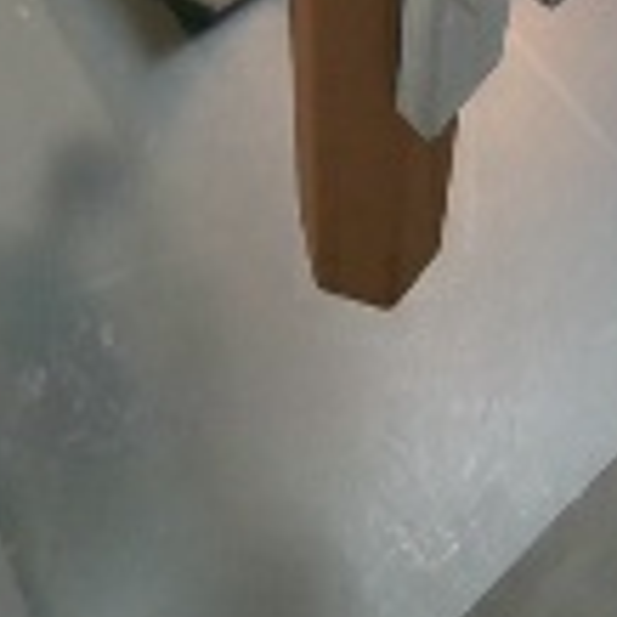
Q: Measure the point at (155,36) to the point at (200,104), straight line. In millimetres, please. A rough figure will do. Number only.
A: 35
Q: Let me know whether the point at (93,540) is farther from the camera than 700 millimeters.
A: No.
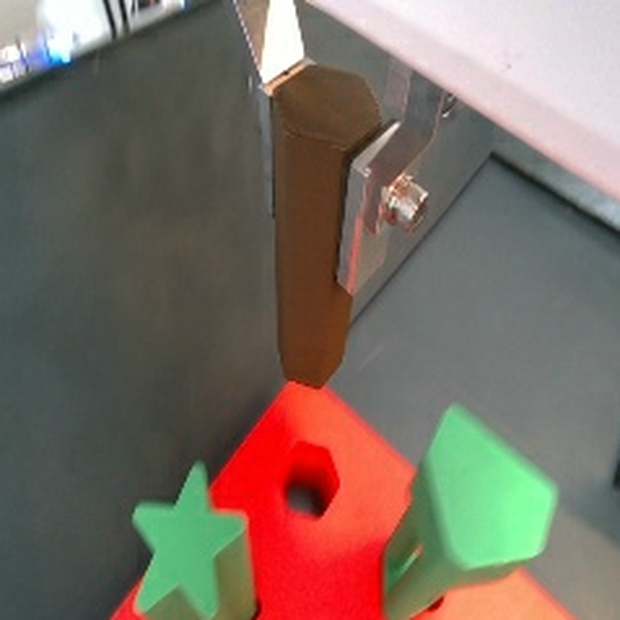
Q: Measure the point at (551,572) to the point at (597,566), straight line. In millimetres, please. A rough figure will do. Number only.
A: 33
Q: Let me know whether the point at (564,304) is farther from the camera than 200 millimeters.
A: Yes.
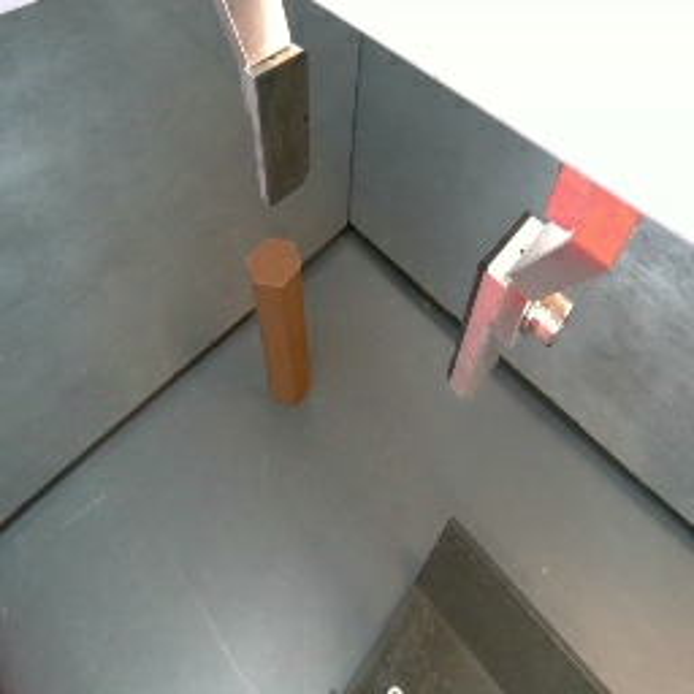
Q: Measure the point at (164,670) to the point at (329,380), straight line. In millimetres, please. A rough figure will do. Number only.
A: 179
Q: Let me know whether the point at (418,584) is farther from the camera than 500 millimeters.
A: No.
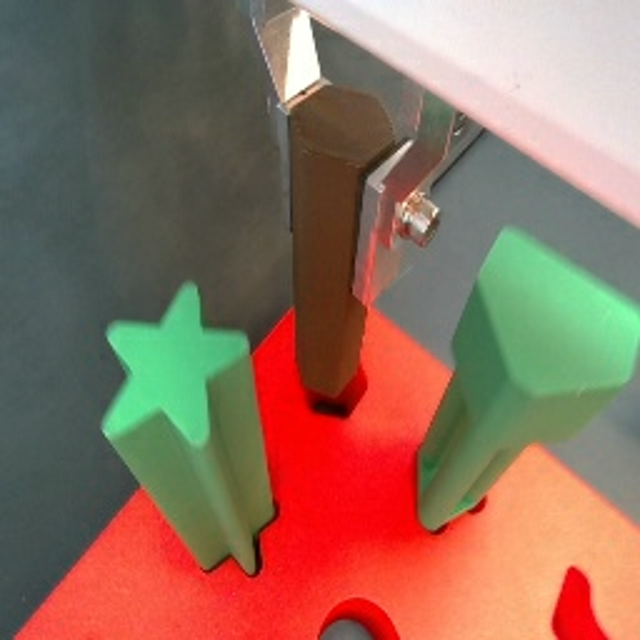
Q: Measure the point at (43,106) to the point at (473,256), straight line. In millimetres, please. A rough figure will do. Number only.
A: 294
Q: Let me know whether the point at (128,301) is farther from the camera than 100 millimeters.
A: Yes.
